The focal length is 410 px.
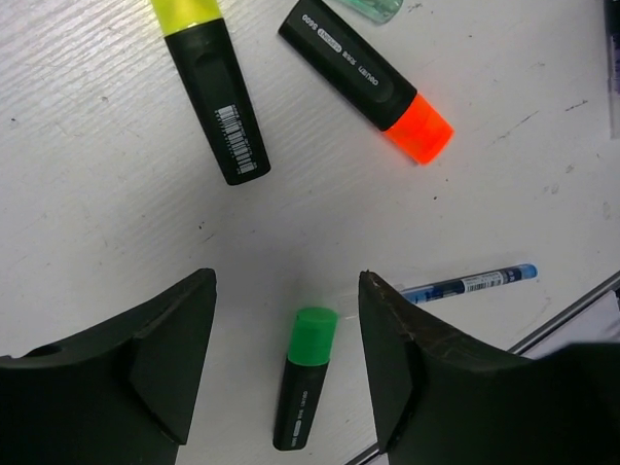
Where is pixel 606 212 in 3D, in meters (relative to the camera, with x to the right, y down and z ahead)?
(0.211, -0.014, 0.290)

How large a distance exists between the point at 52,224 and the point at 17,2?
0.096m

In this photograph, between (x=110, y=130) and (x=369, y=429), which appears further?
(x=369, y=429)

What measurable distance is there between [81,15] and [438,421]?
201 millimetres

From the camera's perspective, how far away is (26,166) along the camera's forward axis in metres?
0.182

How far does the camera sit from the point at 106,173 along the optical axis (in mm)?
193

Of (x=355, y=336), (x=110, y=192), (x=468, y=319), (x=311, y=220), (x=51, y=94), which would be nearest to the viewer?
(x=51, y=94)

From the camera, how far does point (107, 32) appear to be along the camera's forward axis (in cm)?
17.4

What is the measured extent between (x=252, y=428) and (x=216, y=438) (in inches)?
0.96

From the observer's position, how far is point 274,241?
0.748 ft

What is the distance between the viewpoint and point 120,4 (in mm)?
172

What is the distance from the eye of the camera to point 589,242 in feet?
0.969

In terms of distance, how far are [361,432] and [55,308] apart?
22.2 centimetres

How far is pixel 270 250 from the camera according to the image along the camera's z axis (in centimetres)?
23.0

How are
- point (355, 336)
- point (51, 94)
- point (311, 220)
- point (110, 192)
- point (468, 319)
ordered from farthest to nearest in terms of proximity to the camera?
point (468, 319) → point (355, 336) → point (311, 220) → point (110, 192) → point (51, 94)

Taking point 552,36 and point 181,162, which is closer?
point 181,162

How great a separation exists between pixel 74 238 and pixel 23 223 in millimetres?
23

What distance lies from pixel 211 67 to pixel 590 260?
0.973 feet

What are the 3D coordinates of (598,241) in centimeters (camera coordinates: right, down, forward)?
(21.1, 0.6, 29.8)

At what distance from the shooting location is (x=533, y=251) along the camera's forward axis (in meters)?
0.283

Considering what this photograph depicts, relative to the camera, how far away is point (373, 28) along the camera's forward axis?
20.4 centimetres

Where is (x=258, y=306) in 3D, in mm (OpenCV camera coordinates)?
(-31, 44, 239)

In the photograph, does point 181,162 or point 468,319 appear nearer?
point 181,162
